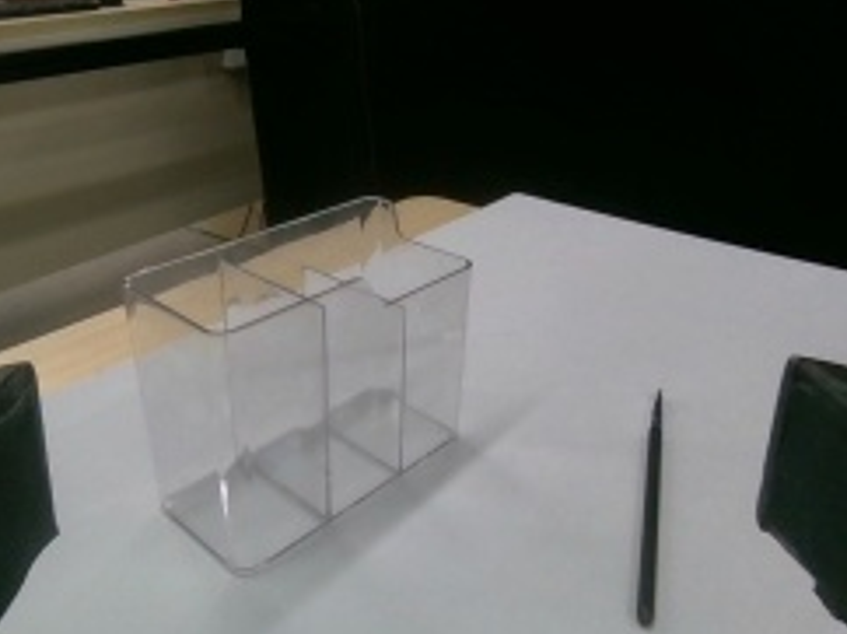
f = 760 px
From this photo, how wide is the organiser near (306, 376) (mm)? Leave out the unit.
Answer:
132
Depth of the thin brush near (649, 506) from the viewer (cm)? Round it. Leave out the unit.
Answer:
30
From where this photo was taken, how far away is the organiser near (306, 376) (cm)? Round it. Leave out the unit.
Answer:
26
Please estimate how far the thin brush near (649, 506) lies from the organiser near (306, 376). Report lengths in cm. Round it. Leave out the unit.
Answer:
15
